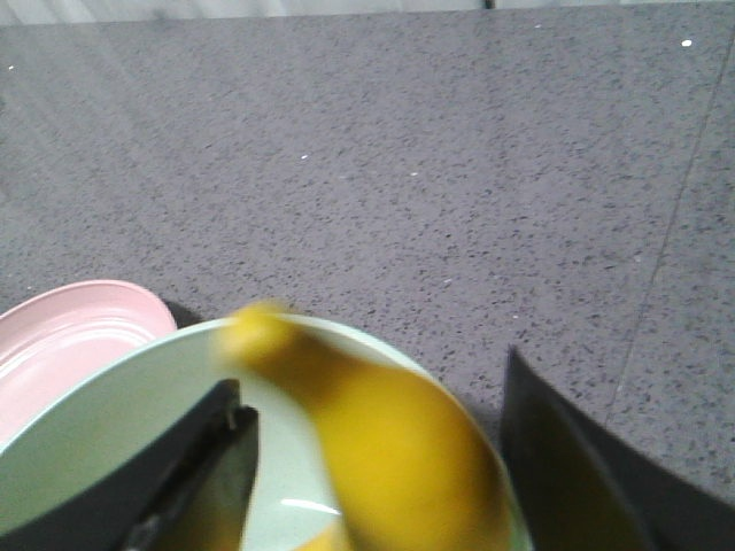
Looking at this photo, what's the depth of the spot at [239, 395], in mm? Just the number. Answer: 106
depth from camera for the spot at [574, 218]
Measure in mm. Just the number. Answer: 306
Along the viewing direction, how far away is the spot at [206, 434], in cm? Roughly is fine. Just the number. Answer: 9
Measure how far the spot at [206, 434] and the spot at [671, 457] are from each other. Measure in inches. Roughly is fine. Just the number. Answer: 8
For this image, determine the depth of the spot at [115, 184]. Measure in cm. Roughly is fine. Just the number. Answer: 47
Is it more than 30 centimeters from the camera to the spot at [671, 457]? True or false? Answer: False.
